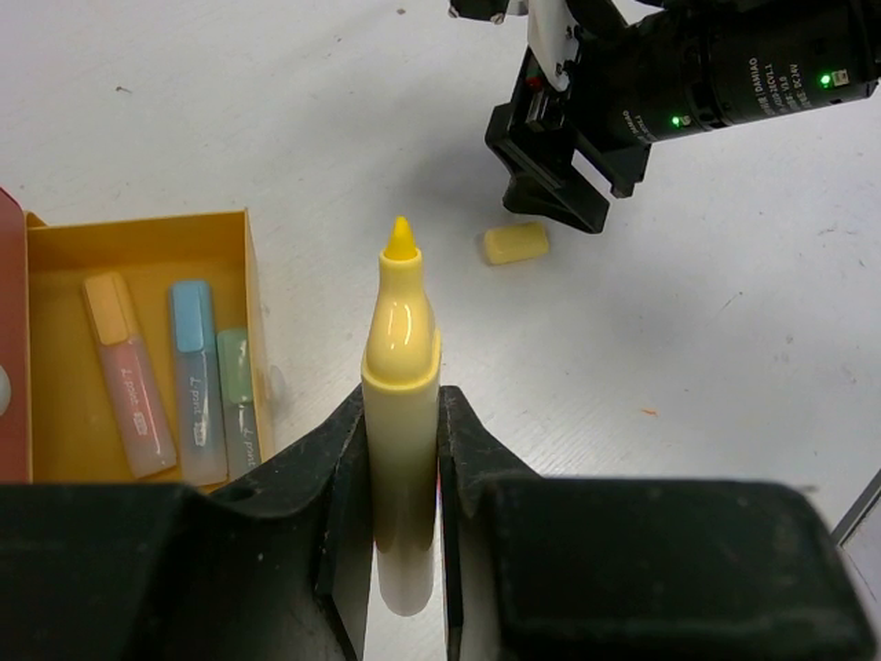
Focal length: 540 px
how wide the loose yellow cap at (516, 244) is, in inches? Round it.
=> 1
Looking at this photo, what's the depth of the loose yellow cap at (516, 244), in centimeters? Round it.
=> 36
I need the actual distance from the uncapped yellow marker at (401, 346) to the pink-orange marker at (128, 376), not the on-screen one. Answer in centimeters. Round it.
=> 25
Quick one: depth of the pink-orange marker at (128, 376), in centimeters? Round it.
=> 29
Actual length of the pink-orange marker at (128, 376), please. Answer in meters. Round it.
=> 0.11
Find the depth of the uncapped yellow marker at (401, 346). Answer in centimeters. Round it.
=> 9
